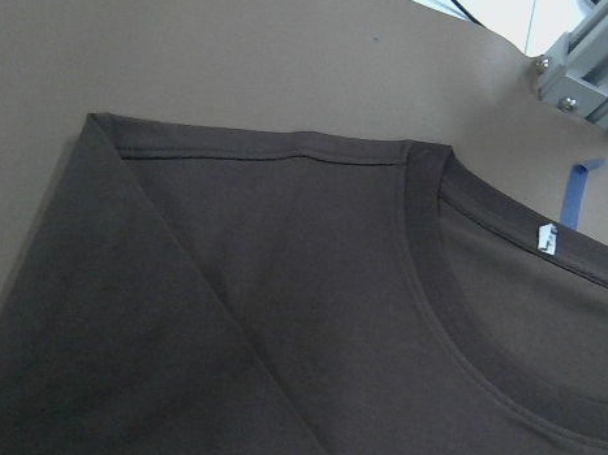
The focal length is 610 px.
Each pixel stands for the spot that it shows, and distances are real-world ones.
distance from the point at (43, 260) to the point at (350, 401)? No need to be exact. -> 13 cm.
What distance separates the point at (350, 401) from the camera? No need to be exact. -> 23 cm.
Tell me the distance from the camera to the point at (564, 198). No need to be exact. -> 30 cm.
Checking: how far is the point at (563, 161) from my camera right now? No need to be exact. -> 31 cm.
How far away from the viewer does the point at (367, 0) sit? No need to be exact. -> 33 cm.
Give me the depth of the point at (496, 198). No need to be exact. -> 29 cm.
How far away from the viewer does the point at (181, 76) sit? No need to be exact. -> 28 cm.
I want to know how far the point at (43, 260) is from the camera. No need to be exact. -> 23 cm.
